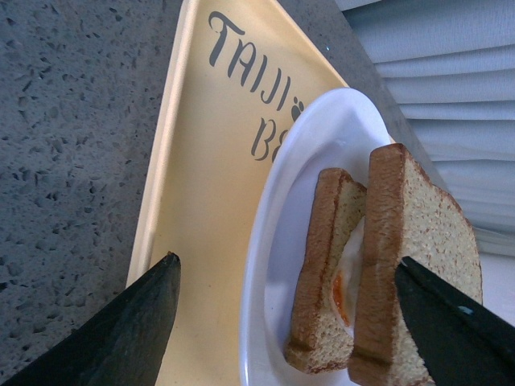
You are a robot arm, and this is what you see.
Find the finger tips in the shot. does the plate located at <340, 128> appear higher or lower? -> Higher.
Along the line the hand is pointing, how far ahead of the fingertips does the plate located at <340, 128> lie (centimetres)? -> 9.4 cm.
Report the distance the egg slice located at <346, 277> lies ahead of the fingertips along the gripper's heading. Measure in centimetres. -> 5.3 cm.
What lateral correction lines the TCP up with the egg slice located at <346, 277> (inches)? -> Right: 1.6 in.
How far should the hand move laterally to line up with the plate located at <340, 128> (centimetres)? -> Right: 3.7 cm.
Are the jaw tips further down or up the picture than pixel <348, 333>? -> Up.
